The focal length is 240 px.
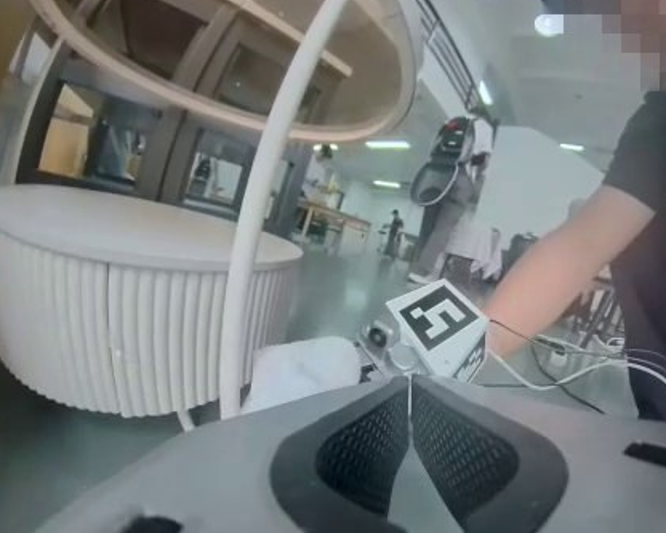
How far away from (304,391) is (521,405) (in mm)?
103

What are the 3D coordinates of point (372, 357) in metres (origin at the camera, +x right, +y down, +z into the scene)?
(0.030, 0.075, 0.191)

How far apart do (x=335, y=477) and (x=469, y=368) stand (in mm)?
148

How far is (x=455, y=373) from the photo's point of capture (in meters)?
0.150

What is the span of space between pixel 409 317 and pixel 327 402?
11.5cm

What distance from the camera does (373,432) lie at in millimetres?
78

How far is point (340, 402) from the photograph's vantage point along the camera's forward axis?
0.284 ft

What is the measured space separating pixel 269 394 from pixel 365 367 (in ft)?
0.283

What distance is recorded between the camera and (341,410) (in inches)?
3.16

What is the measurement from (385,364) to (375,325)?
0.107ft

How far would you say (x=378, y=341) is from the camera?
0.634 feet

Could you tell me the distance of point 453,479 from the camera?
6.3 centimetres

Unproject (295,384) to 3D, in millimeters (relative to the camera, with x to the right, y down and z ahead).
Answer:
(-22, 63, 126)

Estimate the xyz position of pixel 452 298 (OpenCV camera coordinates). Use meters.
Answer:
(0.096, 0.027, 0.181)

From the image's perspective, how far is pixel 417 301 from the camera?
0.623 feet

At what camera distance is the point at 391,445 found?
0.085m

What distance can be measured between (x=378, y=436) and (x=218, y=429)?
2.20 inches

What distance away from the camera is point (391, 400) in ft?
0.295
